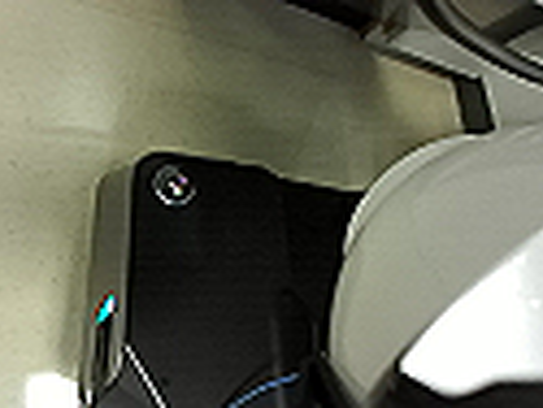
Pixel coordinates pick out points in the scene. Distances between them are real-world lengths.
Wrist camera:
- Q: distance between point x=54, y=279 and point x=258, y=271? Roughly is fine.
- About 39 centimeters.
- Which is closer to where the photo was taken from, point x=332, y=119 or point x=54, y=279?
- Point x=54, y=279.
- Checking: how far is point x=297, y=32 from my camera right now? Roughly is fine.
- About 116 centimeters.
